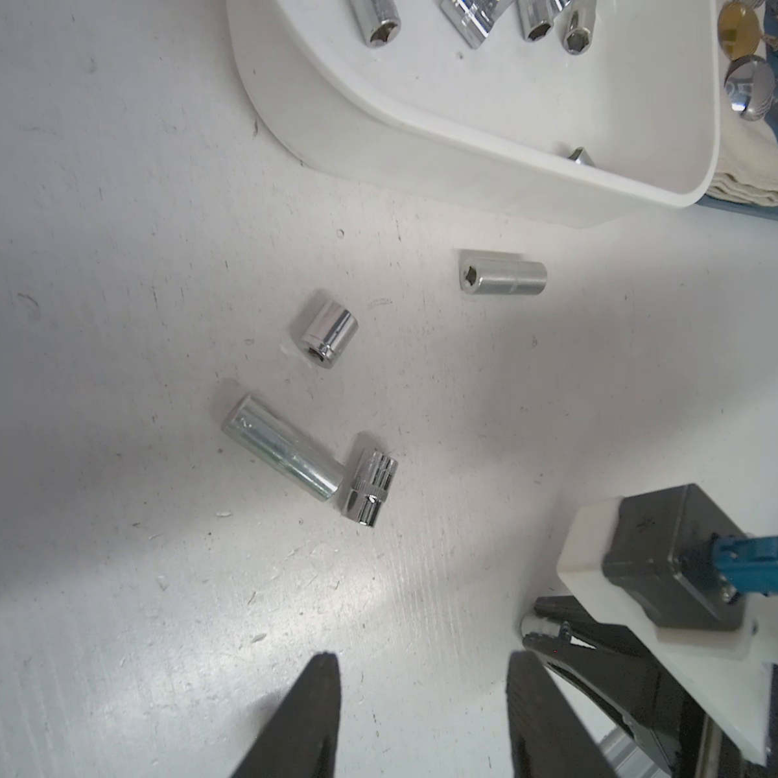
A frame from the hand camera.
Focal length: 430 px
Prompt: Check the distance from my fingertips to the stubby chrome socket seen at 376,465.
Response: It's 10.2 cm.

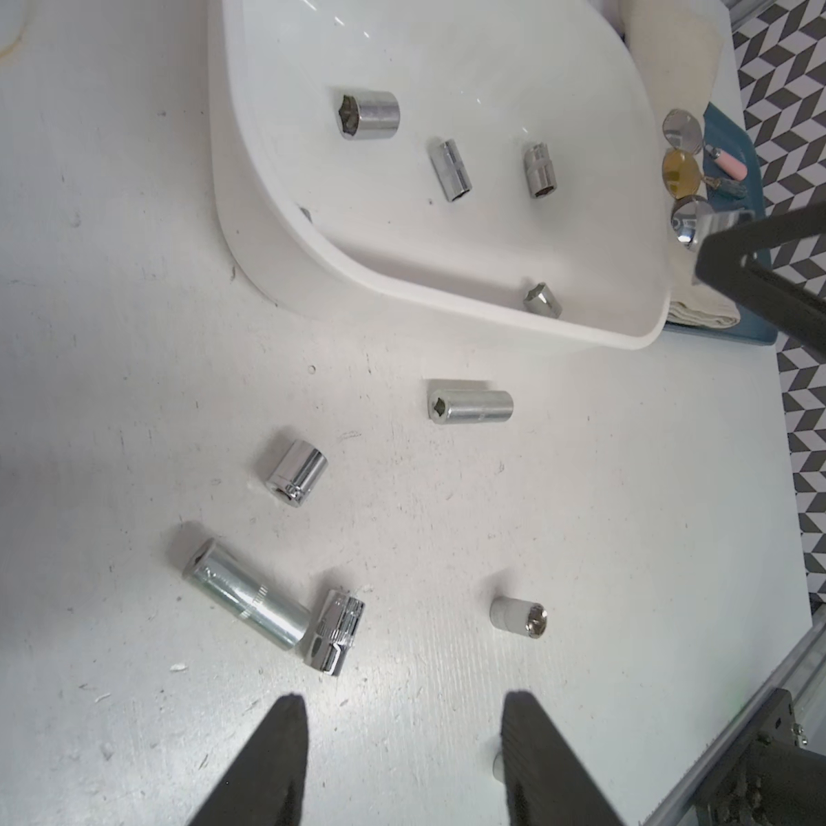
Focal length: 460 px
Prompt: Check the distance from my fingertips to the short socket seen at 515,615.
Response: It's 16.6 cm.

